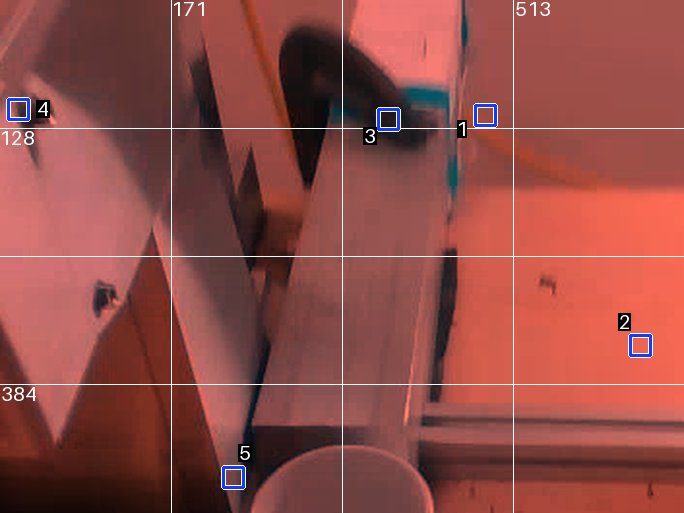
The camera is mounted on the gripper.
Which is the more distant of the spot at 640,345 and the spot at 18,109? The spot at 640,345 is deeper.
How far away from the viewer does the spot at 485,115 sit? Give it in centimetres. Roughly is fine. Roughly 133 centimeters from the viewpoint.
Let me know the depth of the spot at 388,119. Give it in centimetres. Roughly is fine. It's about 77 centimeters away.
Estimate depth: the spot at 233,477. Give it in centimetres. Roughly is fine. It's about 56 centimeters away.
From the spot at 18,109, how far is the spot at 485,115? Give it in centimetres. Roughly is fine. About 101 centimeters.
